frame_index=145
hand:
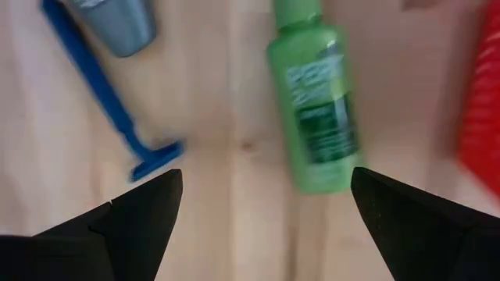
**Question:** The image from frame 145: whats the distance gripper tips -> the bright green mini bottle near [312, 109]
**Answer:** 1.5 inches

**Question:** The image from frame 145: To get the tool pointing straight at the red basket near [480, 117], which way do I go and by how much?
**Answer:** 4.0 inches right, then 0.9 inches up

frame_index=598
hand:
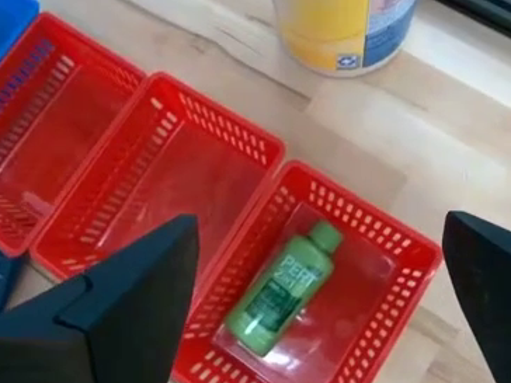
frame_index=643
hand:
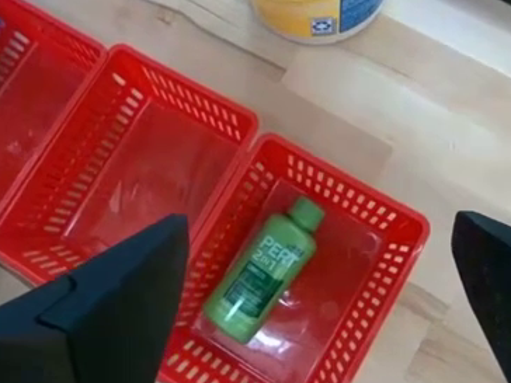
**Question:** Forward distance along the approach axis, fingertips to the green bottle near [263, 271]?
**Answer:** 5.9 inches

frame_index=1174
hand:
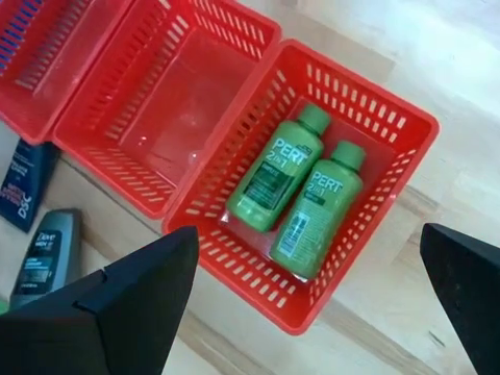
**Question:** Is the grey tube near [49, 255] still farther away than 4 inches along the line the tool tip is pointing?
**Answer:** yep

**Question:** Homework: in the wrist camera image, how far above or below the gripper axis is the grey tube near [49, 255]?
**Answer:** 3.5 inches down

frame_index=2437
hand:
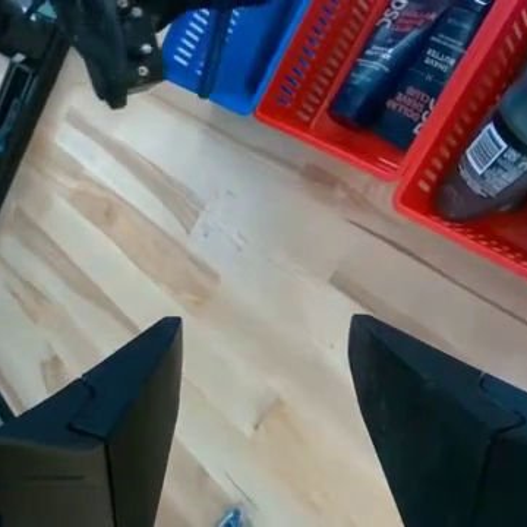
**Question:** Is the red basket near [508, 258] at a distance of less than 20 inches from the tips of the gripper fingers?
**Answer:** yep

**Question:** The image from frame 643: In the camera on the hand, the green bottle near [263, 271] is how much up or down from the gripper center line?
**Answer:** 4.3 inches down

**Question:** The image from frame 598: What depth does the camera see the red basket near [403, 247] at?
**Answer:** 11.9 inches

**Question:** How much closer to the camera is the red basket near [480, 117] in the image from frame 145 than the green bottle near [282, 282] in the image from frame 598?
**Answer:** 7.3 inches

